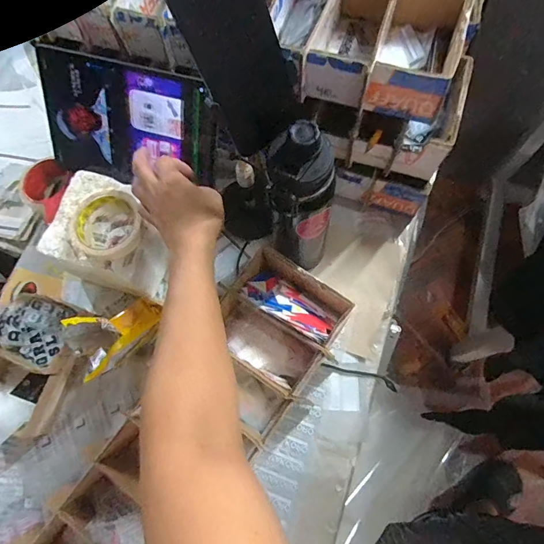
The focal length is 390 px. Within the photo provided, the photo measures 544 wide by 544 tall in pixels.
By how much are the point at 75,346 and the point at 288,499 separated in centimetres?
34.9

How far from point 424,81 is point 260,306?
1.075 feet

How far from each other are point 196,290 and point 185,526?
20.6 cm

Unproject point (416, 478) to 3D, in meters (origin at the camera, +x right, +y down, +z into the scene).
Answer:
(0.344, 0.491, 0.931)

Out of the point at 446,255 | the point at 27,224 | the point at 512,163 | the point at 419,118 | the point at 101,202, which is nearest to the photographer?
the point at 419,118

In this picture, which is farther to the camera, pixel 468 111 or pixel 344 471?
pixel 468 111

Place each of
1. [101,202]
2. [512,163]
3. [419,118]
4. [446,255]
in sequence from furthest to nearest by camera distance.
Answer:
[446,255] → [512,163] → [101,202] → [419,118]

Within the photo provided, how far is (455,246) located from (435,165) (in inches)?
38.52

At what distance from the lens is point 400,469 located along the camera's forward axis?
36.91 inches

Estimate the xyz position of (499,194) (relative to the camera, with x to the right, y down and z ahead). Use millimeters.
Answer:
(751, -256, 1290)

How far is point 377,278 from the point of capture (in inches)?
23.27

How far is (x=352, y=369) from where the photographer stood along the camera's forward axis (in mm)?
558

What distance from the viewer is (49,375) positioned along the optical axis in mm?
528

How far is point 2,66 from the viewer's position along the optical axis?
80.5cm

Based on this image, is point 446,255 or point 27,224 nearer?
point 27,224

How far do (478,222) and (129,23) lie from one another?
1256 mm

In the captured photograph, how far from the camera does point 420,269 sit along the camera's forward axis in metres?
1.380

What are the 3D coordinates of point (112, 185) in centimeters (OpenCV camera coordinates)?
(-22.4, -12.2, 54.8)

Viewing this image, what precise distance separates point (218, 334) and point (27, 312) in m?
0.374

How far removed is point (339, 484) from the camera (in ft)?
1.684

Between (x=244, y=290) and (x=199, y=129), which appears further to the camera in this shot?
(x=244, y=290)

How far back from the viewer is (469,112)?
120.7cm

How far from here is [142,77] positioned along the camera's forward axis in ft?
1.570
